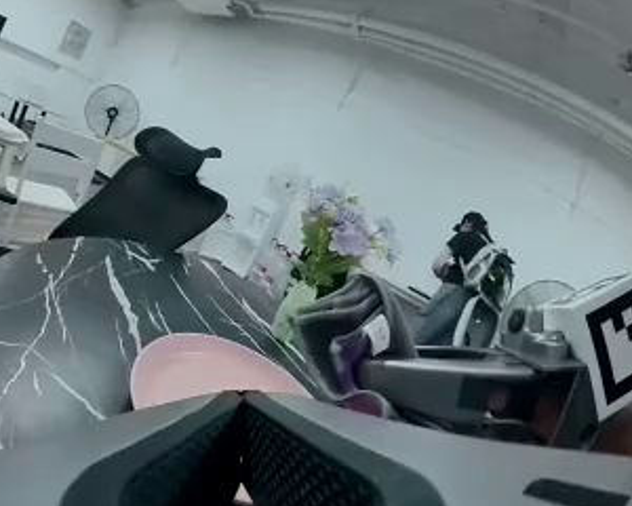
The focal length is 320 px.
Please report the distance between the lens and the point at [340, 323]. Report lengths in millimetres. Depth: 197 millimetres.
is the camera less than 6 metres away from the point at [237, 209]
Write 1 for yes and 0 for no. 1
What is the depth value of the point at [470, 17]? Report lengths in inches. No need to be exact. About 103 inches.
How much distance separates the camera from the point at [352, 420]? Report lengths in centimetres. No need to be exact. Maybe 9 centimetres.
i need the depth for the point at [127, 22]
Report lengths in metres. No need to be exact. I'd say 4.11 metres.
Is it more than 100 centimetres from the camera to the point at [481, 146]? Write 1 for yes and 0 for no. 1
